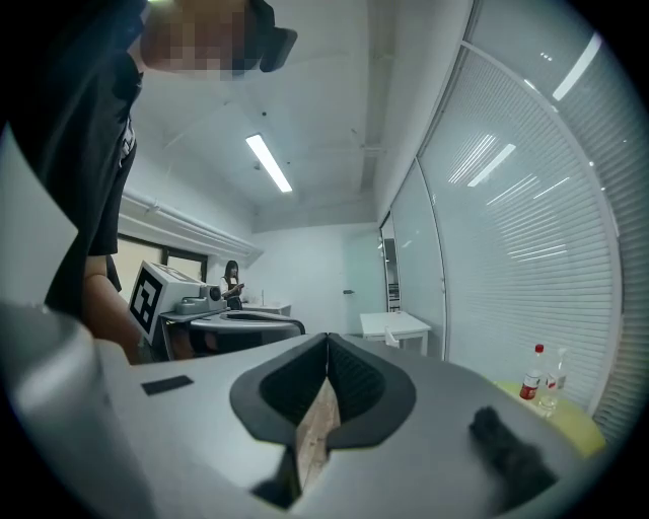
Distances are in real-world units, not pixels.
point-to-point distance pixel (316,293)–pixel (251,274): 173 cm
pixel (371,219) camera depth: 350 cm
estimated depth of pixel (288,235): 368 cm
